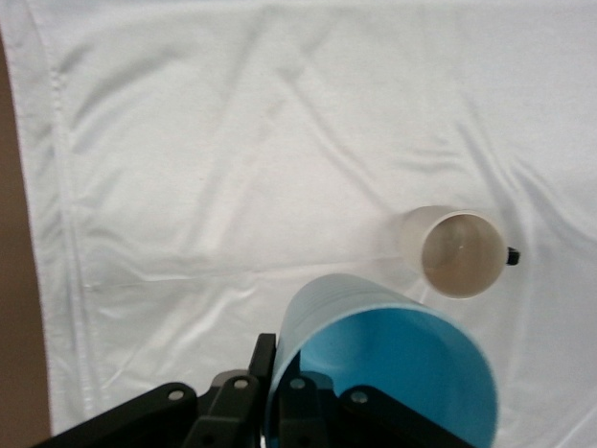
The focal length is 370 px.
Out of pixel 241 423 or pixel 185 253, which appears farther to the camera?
pixel 185 253

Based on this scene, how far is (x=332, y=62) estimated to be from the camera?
0.428m

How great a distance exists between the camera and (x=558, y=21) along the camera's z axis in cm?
42.6

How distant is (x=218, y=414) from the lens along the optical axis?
0.097 metres

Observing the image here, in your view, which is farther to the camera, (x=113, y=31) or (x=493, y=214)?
(x=493, y=214)

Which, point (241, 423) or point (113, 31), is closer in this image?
point (241, 423)

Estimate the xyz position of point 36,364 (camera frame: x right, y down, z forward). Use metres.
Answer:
(-0.337, 0.180, 0.477)

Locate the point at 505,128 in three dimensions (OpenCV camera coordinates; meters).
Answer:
(0.249, -0.115, 0.442)

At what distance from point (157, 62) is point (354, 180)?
0.265 metres

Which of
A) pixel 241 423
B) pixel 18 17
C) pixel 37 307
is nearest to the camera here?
pixel 241 423

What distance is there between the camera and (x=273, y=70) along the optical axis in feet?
1.406

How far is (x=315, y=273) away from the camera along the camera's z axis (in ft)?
1.524

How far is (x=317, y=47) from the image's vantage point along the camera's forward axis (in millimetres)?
426

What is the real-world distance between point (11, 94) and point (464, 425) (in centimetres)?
53.9

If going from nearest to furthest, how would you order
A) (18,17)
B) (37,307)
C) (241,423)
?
(241,423), (18,17), (37,307)

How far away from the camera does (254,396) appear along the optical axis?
4.40 inches

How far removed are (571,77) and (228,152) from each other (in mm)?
417

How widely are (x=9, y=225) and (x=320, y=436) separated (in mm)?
512

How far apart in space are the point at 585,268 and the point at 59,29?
69.7cm

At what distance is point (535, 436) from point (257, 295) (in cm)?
43.0

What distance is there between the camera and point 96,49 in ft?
1.382

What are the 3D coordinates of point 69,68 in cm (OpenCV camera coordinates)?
(-26.2, -17.7, 42.4)

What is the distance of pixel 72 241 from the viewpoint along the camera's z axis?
453 mm
